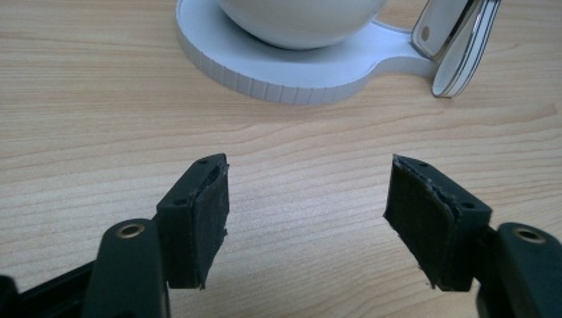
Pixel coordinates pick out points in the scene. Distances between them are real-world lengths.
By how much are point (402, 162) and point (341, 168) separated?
0.080 m

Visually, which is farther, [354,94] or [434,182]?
[354,94]

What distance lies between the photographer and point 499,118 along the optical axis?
0.784 ft

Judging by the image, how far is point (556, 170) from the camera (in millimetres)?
214

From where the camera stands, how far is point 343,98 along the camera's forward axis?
213 millimetres

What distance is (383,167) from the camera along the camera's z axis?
0.182 m

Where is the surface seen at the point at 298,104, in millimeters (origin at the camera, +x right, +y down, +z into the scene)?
(12, -38, 200)

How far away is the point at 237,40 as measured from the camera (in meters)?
0.210

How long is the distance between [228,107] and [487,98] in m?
0.228

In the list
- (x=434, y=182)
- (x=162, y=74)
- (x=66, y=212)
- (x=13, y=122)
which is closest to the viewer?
(x=434, y=182)

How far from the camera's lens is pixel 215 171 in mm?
90

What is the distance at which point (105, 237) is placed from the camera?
6.4 cm

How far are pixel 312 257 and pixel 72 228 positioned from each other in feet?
0.358

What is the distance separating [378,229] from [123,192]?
0.132 meters

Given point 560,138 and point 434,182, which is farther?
point 560,138

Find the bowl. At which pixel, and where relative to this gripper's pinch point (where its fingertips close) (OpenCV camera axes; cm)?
(298, 23), offset (0.1, -8.8, 5.6)

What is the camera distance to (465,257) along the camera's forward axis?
70 millimetres

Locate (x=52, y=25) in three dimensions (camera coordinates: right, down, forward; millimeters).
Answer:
(-160, -93, 200)
